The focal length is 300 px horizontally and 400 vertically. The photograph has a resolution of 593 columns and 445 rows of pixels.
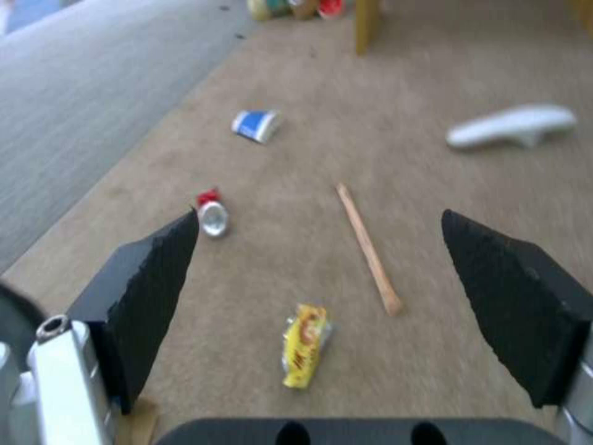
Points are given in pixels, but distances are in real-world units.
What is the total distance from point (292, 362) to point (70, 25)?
9.245ft

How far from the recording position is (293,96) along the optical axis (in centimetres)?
94.0

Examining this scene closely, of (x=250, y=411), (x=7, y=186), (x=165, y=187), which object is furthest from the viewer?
(x=7, y=186)

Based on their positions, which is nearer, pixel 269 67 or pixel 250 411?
pixel 250 411

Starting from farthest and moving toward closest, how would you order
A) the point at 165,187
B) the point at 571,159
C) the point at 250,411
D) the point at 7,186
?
1. the point at 7,186
2. the point at 165,187
3. the point at 571,159
4. the point at 250,411

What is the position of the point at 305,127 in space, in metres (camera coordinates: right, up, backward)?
(0.024, 0.193, -0.814)

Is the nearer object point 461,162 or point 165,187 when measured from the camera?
point 461,162

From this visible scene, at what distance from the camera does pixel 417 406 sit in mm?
369

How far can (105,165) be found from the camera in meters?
0.867

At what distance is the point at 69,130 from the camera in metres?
1.059

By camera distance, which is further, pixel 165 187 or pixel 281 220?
pixel 165 187

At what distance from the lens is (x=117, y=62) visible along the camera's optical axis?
4.803 ft

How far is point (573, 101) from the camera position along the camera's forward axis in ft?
2.271

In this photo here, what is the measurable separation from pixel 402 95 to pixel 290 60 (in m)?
0.472

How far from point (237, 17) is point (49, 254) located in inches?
52.81

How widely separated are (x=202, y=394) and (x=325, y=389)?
17.5cm

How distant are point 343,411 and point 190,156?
64.2 centimetres

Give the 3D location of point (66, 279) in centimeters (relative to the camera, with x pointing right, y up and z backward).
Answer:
(-47.1, -8.9, -60.3)

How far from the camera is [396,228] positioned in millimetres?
546

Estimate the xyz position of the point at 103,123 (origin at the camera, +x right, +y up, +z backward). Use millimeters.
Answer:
(-686, 260, -1050)

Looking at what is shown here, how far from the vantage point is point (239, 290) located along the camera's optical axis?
1.705 feet

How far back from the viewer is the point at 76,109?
117.4 cm

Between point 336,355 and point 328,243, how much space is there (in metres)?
0.168
